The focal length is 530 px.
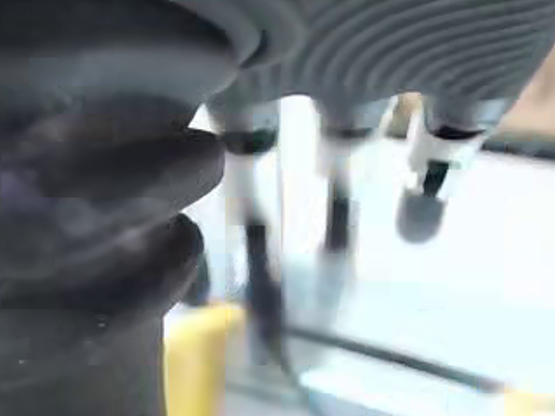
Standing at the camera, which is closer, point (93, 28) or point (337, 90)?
point (93, 28)

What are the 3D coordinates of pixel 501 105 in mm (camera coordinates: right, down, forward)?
(49, -21, 120)

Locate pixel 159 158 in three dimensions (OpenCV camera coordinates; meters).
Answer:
(-0.014, -0.006, 0.066)

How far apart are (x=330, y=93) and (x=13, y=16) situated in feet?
0.240

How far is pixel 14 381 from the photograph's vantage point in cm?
6.3

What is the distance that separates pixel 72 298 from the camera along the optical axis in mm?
63

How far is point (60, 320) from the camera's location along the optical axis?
62mm

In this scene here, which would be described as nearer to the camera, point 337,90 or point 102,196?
point 102,196

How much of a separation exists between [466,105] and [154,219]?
78 millimetres

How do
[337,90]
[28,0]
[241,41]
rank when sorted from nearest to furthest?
1. [28,0]
2. [241,41]
3. [337,90]

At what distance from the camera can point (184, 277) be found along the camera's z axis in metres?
0.075

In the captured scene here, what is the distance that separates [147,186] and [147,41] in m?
0.016

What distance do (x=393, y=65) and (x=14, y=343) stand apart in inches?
3.03

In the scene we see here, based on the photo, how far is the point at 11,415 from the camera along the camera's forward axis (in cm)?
6.8

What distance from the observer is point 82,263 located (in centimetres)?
6.2

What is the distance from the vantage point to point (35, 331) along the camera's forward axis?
2.40 inches

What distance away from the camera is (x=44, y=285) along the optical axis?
0.202 feet

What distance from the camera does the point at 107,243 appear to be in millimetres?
63

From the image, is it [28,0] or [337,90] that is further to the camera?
[337,90]

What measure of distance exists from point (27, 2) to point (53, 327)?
35 millimetres

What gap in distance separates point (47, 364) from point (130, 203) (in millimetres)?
23

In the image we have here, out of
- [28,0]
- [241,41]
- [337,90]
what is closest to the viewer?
[28,0]

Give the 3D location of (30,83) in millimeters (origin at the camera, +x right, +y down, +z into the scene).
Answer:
(-22, -11, 50)
